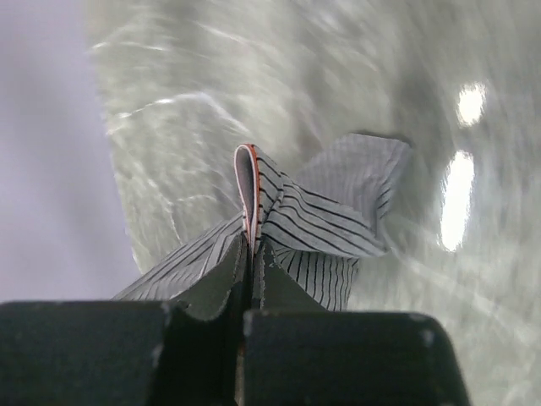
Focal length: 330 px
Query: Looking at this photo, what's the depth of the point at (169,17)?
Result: The point at (169,17) sits about 36.0 cm away.
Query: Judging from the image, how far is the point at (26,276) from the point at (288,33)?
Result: It comes to 52.7 cm.
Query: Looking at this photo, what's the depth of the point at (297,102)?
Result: It's roughly 29.1 cm from the lens.
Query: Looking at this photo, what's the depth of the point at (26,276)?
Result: The camera is 51.2 cm from the point at (26,276).
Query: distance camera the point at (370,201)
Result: The depth is 25.7 cm.
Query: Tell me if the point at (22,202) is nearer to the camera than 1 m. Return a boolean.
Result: true
